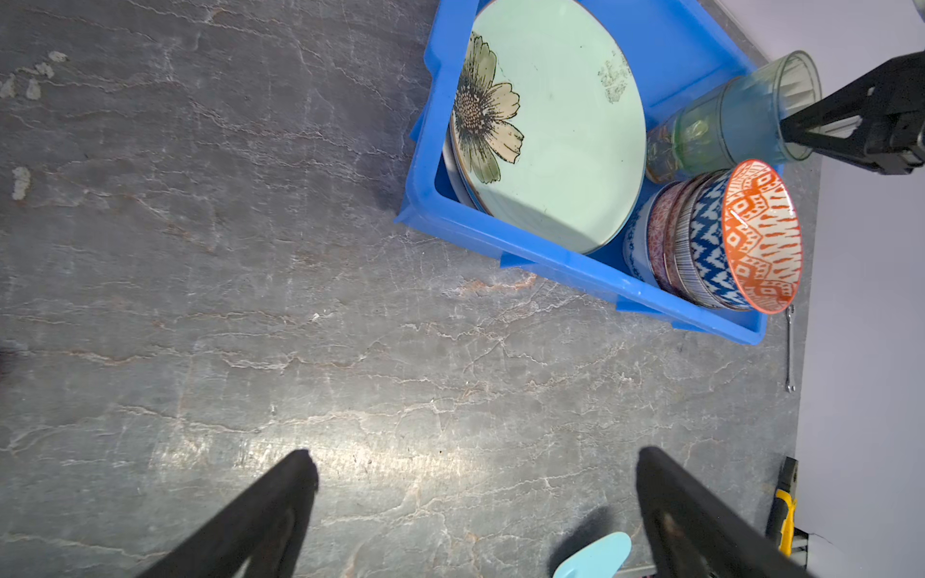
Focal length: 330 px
The left/right gap between the gripper fingers and the cream plate @ (547, 123) measures 2.8 inches right.
To reach the plastic bin @ (682, 55), the hand has to go right.
In the pointing direction, the distance still to close between the jaws and the plastic bin @ (682, 55) is 11.9 inches.
